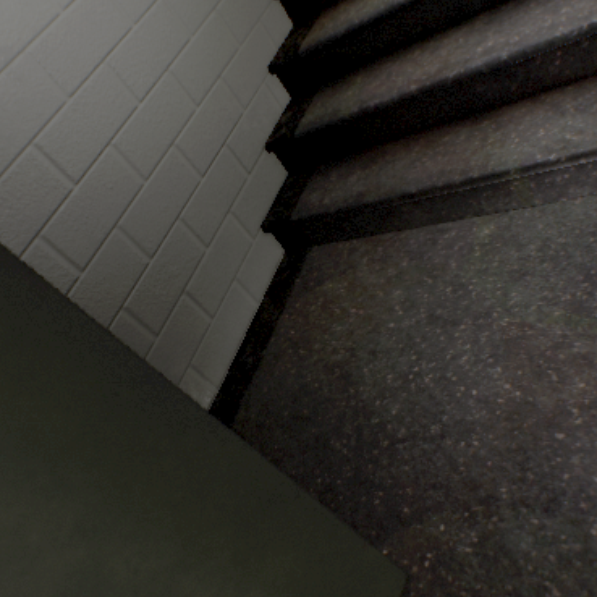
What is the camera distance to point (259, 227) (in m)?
2.13

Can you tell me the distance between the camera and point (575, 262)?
145 cm

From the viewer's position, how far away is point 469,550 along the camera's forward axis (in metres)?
1.11

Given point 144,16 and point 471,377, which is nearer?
point 471,377

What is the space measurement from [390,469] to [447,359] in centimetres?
34

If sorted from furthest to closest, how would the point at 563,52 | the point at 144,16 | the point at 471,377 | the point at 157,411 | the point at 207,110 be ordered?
1. the point at 207,110
2. the point at 144,16
3. the point at 563,52
4. the point at 471,377
5. the point at 157,411

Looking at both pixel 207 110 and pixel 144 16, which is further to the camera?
pixel 207 110

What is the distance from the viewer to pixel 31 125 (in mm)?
1401

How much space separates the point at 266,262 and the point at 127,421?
155cm

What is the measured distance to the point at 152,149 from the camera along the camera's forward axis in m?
1.73

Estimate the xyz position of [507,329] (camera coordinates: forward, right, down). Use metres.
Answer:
(1.42, 0.53, 0.08)

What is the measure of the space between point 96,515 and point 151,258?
3.89 ft

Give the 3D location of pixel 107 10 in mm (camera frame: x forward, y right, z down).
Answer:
(1634, -618, -919)

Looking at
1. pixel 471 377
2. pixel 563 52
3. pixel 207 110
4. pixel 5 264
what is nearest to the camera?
pixel 5 264

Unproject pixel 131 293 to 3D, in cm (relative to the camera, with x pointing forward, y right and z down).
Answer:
(162, -54, -1)

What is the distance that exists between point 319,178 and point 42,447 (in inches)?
68.2

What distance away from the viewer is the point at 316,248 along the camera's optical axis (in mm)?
2134

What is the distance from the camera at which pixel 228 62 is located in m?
2.06

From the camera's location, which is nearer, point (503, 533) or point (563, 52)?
point (503, 533)

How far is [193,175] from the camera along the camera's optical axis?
187cm

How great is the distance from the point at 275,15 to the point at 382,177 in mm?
1006

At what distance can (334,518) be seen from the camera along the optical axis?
93 centimetres

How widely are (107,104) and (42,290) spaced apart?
126 cm
